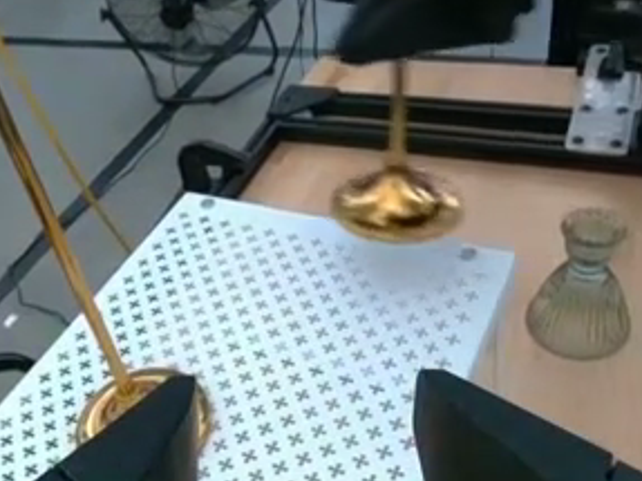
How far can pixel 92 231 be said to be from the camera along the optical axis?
2133mm

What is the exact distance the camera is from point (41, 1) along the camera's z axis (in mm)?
3659

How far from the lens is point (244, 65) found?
279.8cm

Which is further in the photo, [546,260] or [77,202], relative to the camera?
[77,202]

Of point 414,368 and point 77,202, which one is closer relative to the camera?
point 414,368

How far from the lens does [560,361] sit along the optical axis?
52.3 cm

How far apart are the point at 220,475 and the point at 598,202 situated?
1.478 ft

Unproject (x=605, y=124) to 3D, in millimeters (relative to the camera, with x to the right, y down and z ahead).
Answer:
(252, -104, 688)

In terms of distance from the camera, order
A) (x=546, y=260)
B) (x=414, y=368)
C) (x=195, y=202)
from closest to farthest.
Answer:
(x=414, y=368), (x=195, y=202), (x=546, y=260)

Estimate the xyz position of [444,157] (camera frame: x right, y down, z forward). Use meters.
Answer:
(0.116, -0.079, 0.721)

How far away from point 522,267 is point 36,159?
223.5cm

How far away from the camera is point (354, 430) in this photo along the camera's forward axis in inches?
12.97

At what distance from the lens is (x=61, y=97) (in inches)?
110.66

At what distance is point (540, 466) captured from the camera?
2.95 inches

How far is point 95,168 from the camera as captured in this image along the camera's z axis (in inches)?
94.21

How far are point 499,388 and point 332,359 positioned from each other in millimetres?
190

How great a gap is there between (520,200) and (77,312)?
1.479 meters

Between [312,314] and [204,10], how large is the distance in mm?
2352

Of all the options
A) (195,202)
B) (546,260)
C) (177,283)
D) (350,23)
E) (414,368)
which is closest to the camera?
(350,23)

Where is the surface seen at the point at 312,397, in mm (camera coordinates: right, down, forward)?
(-5, 75, 347)

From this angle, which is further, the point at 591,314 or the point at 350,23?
the point at 591,314

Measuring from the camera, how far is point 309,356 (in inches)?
14.43

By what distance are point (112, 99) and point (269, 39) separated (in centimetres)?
65.6
